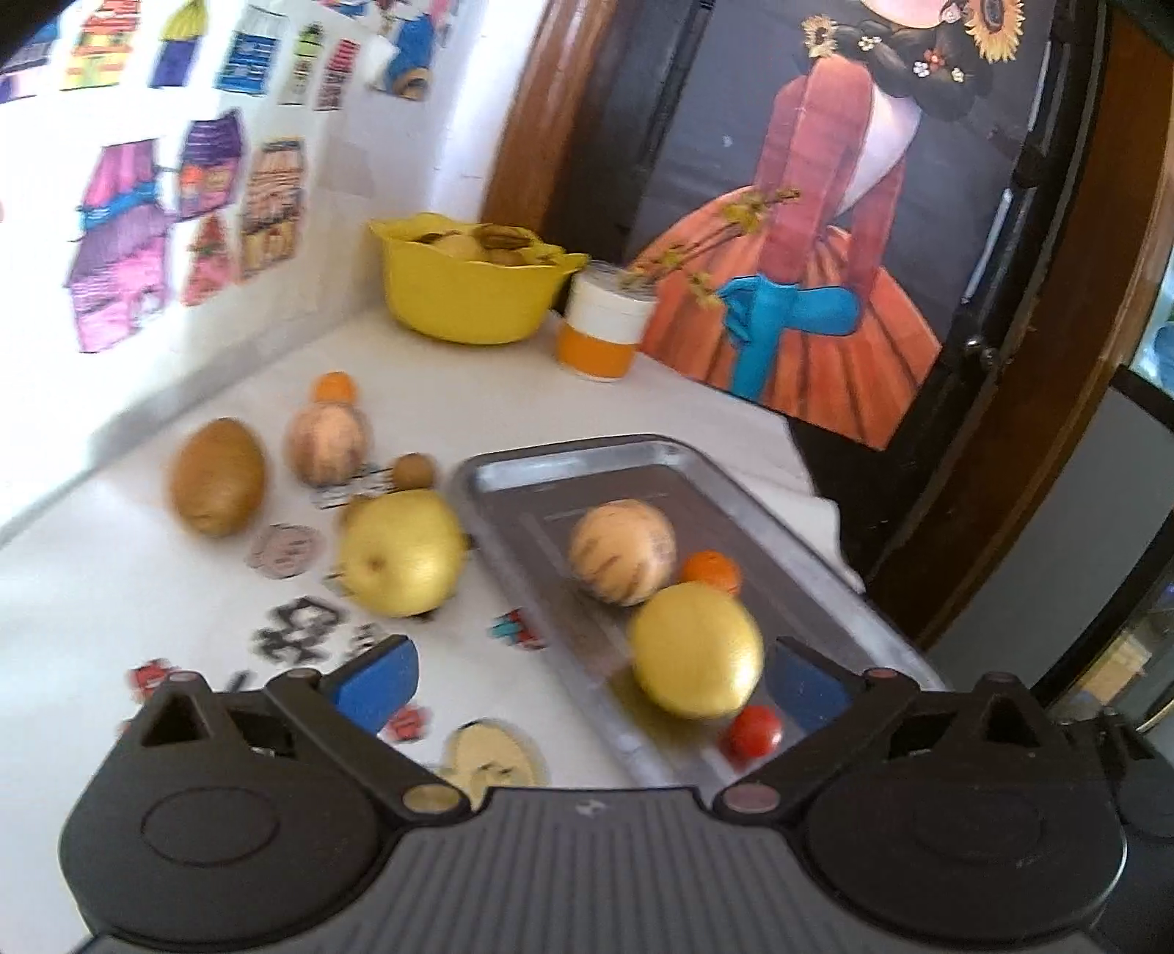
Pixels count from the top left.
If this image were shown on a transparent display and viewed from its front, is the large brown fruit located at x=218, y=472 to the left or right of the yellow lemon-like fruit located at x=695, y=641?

left

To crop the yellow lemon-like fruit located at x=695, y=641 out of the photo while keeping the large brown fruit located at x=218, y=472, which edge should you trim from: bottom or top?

bottom

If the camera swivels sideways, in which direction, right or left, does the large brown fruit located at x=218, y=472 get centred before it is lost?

left

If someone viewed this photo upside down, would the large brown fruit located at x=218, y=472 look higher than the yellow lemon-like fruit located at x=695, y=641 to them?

no

